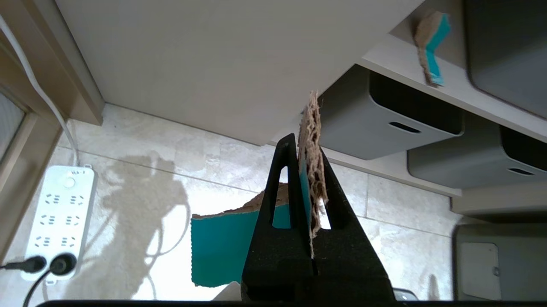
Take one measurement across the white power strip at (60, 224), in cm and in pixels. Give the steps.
Real span ≈ 24.0 cm
Edge pixels: (47, 283), (74, 166)
Span in pixels = √((74 − 47)² + (283 − 166)²) = 120 px
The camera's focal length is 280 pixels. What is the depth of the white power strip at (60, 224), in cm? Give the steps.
Depth = focal length × real span ÷ span in pixels = 280 × 24.0 ÷ 120 = 56.0 cm
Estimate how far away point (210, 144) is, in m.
0.757
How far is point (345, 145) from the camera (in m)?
0.778
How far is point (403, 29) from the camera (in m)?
0.456
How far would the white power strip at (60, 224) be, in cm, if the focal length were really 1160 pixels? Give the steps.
Depth = focal length × real span ÷ span in pixels = 1160 × 24.0 ÷ 120 = 232.0 cm
